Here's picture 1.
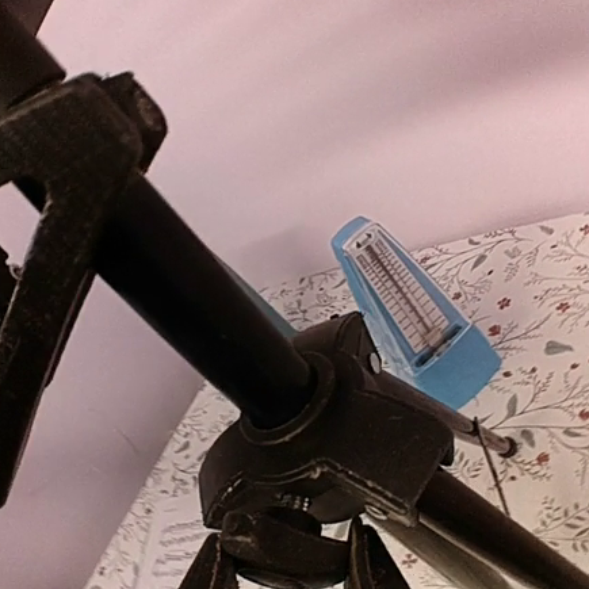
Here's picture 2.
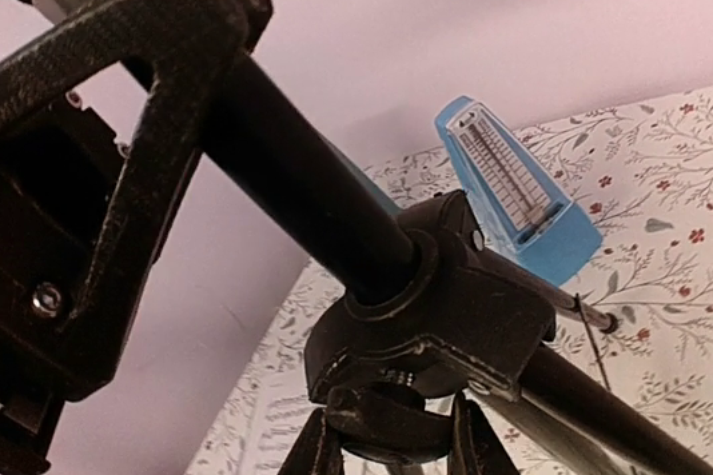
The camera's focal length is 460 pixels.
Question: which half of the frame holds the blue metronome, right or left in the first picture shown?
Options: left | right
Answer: right

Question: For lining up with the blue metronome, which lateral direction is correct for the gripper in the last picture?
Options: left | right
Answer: right

